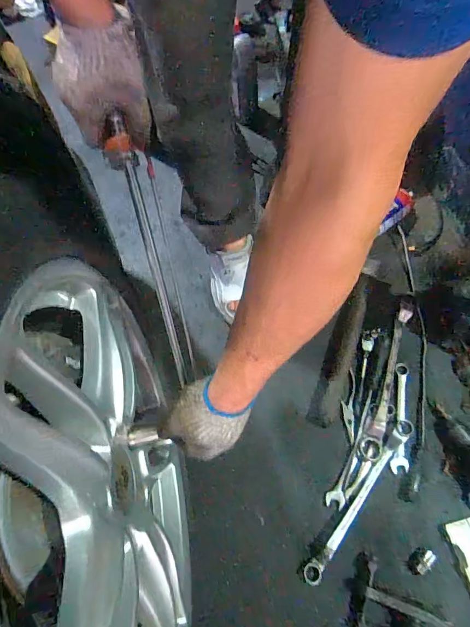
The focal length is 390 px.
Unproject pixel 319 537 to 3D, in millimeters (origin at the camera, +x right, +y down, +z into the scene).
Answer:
(156, 411, 724)

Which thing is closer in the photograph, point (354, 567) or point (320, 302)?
point (320, 302)

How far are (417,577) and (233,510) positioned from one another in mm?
341

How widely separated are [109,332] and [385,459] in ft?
1.911

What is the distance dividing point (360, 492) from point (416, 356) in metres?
0.309

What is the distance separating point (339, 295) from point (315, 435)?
1.904 ft

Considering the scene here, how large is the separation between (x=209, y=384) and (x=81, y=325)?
19.4 centimetres

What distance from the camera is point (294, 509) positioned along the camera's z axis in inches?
30.05

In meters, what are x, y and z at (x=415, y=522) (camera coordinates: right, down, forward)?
(0.330, 0.382, 0.723)

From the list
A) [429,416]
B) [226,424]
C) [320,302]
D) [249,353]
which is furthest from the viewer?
[429,416]

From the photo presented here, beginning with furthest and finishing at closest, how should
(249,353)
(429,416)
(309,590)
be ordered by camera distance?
1. (429,416)
2. (309,590)
3. (249,353)

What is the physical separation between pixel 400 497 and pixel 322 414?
0.204 meters

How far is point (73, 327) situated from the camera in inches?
19.44

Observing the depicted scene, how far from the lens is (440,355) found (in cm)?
84.7

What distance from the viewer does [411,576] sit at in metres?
0.685

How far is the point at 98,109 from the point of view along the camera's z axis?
44.2 cm

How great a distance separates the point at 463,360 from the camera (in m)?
0.836

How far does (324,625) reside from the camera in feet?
2.181

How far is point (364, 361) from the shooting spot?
84.0 centimetres

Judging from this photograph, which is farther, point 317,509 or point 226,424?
point 317,509

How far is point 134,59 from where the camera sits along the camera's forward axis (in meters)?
0.428

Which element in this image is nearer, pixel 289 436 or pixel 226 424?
pixel 226 424

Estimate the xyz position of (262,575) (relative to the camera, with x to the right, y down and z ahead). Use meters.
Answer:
(0.050, 0.475, 0.717)
